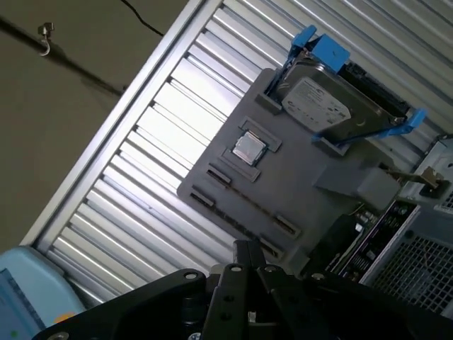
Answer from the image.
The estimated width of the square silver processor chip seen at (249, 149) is 4 cm.
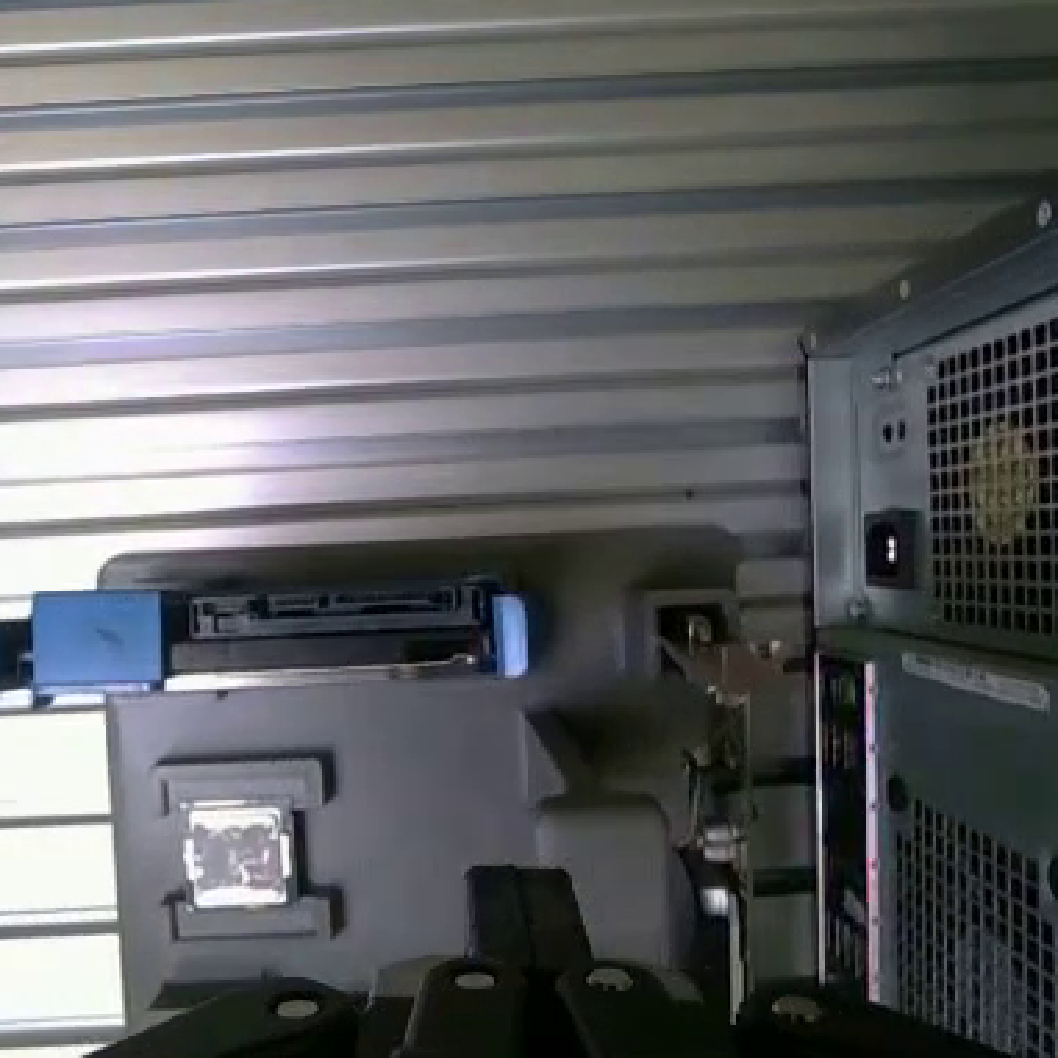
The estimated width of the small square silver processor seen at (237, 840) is 4 cm.
